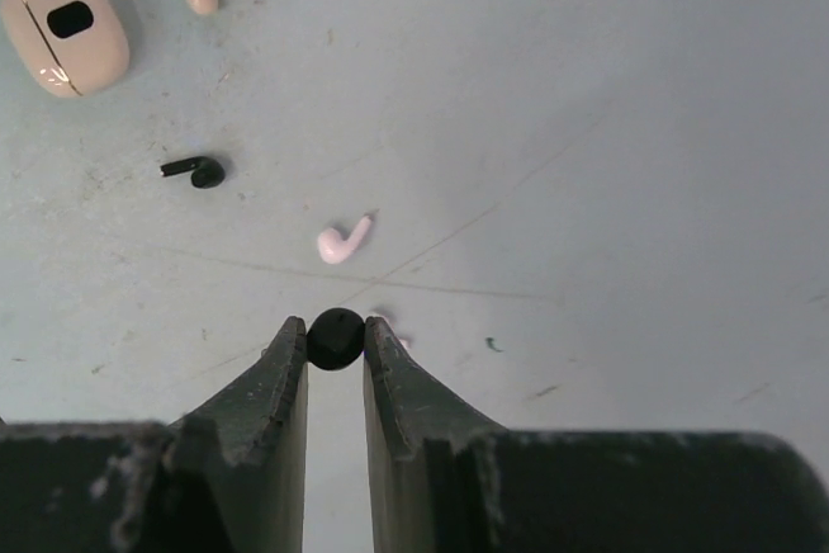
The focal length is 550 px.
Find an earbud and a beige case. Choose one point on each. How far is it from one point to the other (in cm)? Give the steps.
Earbud: at (339, 247), depth ~ 27.8 cm
Beige case: at (62, 24), depth ~ 23.0 cm
Difference across the image ~ 15.0 cm
Depth difference = 27.8 - 23.0 = 4.8 cm
Straight-line distance = sqrt(difference across the image**2 + depth difference**2) = sqrt(15.0**2 + 4.8**2) = 15.7 cm
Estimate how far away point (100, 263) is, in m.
0.275
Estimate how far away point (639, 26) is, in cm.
28.7
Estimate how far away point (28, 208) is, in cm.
26.5
